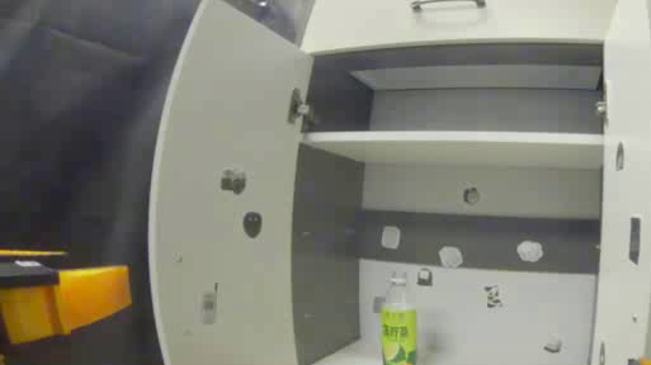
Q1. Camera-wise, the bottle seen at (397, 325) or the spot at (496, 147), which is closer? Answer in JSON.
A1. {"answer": "spot at (496, 147)"}

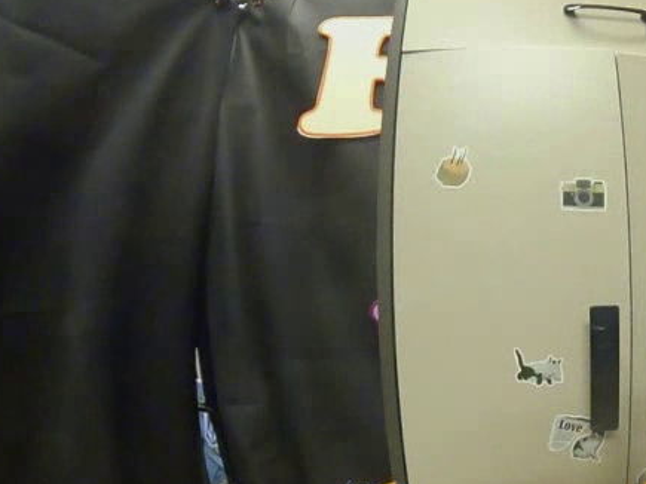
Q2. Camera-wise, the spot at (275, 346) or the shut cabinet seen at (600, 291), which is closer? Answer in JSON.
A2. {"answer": "shut cabinet seen at (600, 291)"}

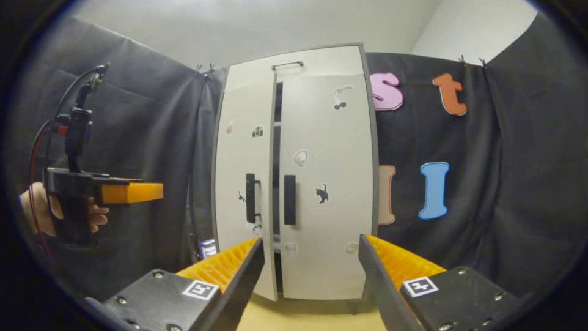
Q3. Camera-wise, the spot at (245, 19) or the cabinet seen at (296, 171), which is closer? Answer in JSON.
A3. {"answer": "cabinet seen at (296, 171)"}

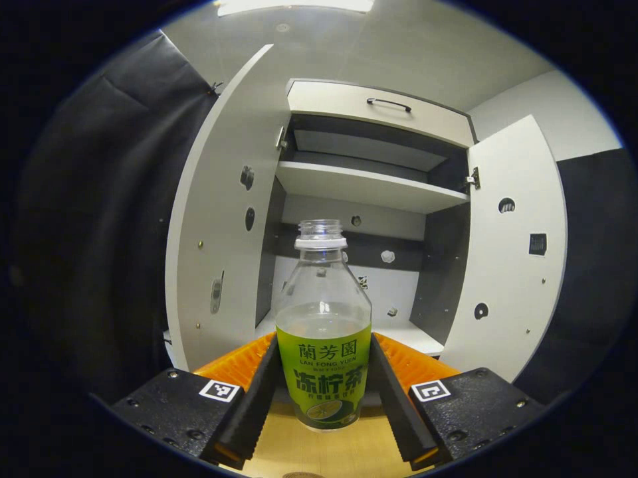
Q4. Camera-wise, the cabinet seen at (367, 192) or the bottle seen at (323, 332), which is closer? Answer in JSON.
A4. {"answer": "bottle"}

